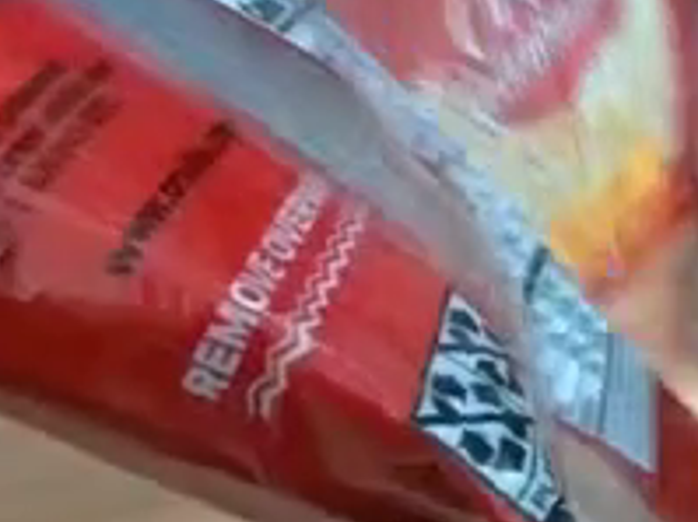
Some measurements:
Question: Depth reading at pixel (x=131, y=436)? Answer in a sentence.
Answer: The depth of pixel (x=131, y=436) is 9.6 centimetres.

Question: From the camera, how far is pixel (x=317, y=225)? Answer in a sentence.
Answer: The estimated depth of pixel (x=317, y=225) from the camera is 10.7 centimetres.

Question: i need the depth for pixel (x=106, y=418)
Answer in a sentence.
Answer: The distance from the camera to pixel (x=106, y=418) is 9.5 centimetres.

